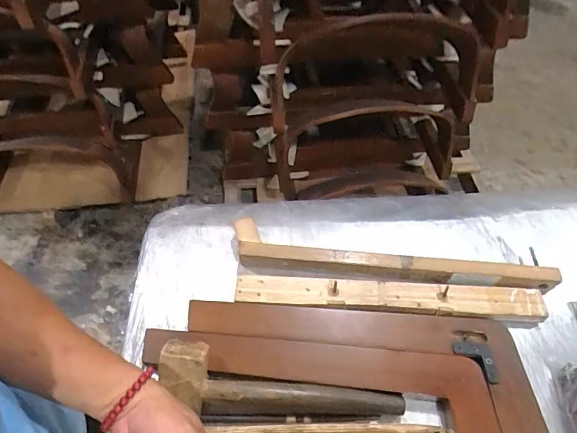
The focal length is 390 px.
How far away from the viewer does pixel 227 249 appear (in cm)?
64.7

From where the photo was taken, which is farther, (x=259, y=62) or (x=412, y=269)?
(x=259, y=62)

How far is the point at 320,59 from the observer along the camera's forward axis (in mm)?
995

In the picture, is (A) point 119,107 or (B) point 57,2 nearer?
(B) point 57,2

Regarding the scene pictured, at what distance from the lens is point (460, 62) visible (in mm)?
1049

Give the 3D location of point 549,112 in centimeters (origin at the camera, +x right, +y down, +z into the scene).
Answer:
(103.4, -41.2, 156.5)

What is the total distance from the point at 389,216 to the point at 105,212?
1164 mm

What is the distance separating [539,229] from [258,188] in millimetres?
982

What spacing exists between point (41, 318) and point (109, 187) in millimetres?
1209

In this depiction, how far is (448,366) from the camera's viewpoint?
0.516m

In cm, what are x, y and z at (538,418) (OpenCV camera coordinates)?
(30.4, 24.6, 48.2)

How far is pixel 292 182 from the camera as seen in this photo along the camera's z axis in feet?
4.673

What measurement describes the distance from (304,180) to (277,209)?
0.723m

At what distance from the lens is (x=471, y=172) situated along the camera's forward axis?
1522 millimetres

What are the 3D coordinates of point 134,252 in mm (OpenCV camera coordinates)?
(-552, 129, 1414)

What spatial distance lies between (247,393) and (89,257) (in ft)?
3.750

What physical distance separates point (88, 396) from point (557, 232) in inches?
28.35

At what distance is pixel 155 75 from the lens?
1394 mm

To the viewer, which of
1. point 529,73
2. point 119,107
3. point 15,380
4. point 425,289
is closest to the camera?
point 15,380

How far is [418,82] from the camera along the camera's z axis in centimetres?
110.7

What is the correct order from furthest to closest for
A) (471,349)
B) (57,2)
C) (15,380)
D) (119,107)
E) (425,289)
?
(119,107), (57,2), (425,289), (471,349), (15,380)

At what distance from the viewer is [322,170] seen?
1440 mm
